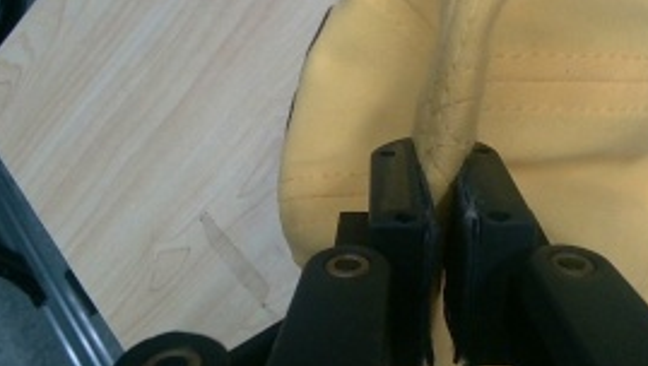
- pixel x=275, y=42 ↔ the hat @ x=545, y=58 distance (mm): 168
- extra depth of the hat @ x=545, y=58 over pixel x=598, y=290 (mm): 61
- shallower of pixel x=174, y=201 and pixel x=434, y=109: pixel x=434, y=109
- farthest of pixel x=37, y=179 and pixel x=292, y=290: pixel x=37, y=179
